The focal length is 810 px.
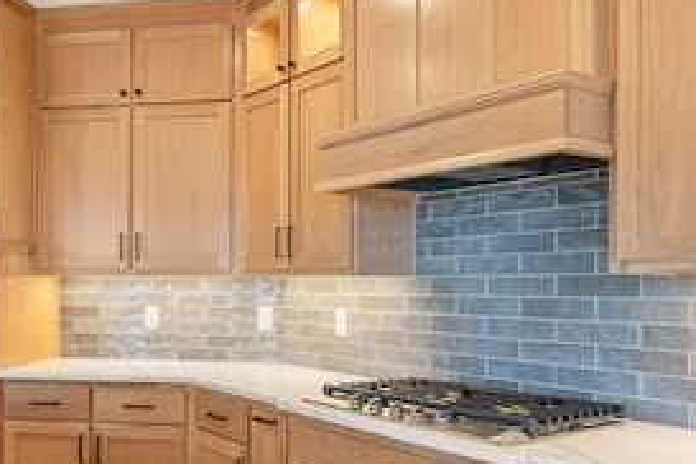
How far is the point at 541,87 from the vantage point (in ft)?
6.94

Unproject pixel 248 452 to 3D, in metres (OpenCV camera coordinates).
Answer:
(-0.38, 0.84, 3.03)

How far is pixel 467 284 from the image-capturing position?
301 cm

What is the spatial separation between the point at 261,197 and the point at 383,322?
80cm

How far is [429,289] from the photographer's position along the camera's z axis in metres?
3.18

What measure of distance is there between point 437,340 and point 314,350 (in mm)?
814

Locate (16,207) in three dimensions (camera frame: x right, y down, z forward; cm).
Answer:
(-158, -11, 377)

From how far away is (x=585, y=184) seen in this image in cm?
258

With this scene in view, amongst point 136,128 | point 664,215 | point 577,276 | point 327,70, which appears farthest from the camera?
point 136,128

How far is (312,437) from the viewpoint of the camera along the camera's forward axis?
2626 millimetres

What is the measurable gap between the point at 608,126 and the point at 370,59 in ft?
3.18

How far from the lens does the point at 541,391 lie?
8.78 ft

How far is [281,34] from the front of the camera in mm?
3598

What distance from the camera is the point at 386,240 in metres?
3.20

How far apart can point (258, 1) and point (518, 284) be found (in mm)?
1818

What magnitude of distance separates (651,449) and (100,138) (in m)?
2.90

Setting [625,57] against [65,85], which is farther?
[65,85]

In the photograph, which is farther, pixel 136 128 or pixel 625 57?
pixel 136 128

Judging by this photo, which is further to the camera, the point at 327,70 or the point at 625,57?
the point at 327,70

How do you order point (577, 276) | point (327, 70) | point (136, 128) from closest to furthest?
point (577, 276)
point (327, 70)
point (136, 128)

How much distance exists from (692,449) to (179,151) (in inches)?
104

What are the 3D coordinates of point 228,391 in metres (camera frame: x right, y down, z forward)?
(-0.47, 0.62, 3.12)

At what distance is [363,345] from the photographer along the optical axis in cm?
347
